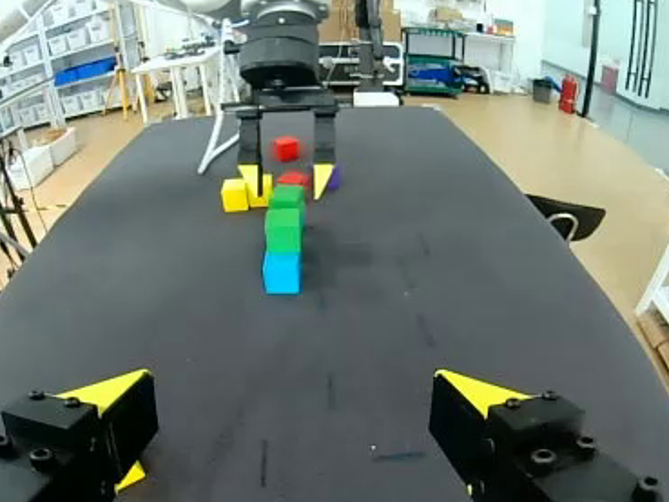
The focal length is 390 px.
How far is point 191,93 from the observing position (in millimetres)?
3633

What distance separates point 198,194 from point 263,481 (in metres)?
0.398

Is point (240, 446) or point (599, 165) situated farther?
point (599, 165)

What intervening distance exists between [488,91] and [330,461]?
4835 millimetres

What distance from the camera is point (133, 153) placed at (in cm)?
64.7

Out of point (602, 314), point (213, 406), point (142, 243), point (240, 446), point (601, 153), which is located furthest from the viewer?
point (601, 153)

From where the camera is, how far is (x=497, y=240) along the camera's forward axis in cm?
41.5

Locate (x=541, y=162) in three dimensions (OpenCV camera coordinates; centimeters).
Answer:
(154.0, -64.2, 249.3)

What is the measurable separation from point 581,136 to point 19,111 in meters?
6.503

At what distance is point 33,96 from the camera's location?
3410 mm

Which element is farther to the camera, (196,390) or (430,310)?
(430,310)

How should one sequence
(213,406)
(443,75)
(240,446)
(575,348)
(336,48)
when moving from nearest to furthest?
1. (240,446)
2. (213,406)
3. (575,348)
4. (336,48)
5. (443,75)

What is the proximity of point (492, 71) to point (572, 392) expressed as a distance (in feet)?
16.205

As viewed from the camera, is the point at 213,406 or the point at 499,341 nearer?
the point at 213,406

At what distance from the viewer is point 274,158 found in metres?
0.599

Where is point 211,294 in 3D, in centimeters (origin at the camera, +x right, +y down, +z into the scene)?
(-11.4, 4.1, 34.4)

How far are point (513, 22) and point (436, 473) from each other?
5.349 m

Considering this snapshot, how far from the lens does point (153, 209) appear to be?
47.5 cm

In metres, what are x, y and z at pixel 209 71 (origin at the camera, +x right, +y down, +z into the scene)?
(-0.934, -1.368, 2.577)

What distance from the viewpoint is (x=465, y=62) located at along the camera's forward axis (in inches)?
164.38

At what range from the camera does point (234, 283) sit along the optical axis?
358 millimetres

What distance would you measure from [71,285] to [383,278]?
0.333 metres

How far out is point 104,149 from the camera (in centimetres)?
278.9
